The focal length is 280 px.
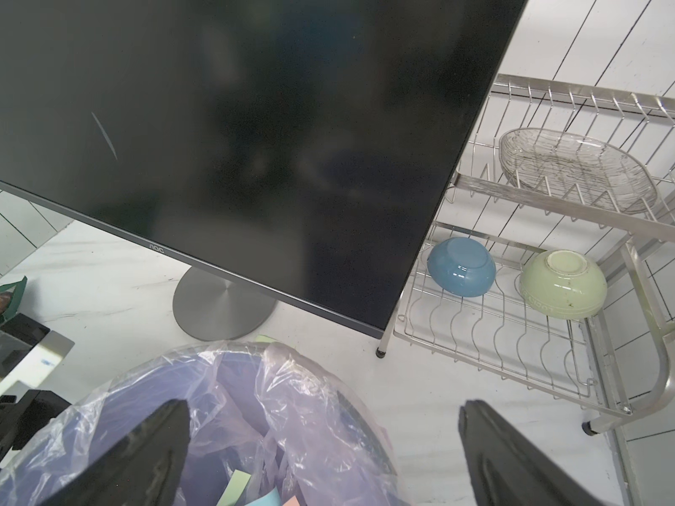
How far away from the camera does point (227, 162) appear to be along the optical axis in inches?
9.46

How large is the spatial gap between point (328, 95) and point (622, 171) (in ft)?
1.142

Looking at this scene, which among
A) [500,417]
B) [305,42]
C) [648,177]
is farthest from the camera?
[648,177]

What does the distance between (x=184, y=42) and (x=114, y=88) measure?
0.295 feet

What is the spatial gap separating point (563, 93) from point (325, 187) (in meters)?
0.364

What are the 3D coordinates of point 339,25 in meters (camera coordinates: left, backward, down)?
(-0.001, -0.160, -0.120)

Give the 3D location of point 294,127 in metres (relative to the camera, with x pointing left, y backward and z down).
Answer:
(0.032, -0.204, -0.085)

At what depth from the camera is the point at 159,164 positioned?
263 mm

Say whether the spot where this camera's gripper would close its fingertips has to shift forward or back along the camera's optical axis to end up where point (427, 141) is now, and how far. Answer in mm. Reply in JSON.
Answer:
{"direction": "forward", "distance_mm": 89}

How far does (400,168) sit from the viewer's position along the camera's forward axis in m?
0.200

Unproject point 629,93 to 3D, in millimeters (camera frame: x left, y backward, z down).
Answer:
(-349, -354, -178)

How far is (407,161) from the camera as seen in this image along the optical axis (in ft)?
0.643

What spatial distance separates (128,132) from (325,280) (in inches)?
8.79

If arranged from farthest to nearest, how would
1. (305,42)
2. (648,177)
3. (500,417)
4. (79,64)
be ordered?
(648,177)
(79,64)
(305,42)
(500,417)

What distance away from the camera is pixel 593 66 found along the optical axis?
381 mm

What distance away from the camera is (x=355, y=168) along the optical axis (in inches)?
8.25

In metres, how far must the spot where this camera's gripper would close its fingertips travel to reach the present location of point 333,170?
0.163

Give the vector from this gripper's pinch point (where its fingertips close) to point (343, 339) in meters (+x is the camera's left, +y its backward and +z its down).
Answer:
(-0.013, -0.410, 0.093)

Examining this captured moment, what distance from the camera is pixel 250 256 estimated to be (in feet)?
1.002

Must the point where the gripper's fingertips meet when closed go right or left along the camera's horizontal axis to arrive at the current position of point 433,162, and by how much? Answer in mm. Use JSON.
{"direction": "right", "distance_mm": 67}

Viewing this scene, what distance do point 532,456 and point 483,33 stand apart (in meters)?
0.170

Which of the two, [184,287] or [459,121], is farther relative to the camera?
[184,287]

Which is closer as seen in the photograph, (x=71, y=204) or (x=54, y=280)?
(x=71, y=204)

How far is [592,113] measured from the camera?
38.5 cm

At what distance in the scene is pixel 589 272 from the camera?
44.9 cm

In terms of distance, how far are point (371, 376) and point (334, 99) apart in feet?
1.322

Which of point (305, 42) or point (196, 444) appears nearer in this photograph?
point (305, 42)
